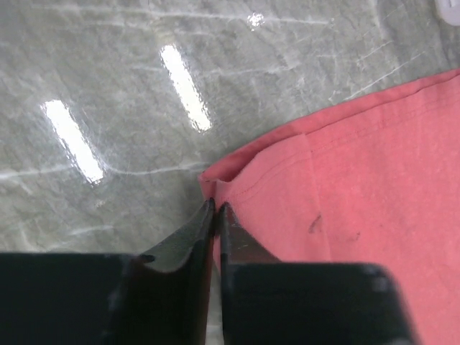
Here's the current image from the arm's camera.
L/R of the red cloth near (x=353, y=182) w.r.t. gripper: Right.
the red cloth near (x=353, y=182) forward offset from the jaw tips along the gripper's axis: 7 centimetres.
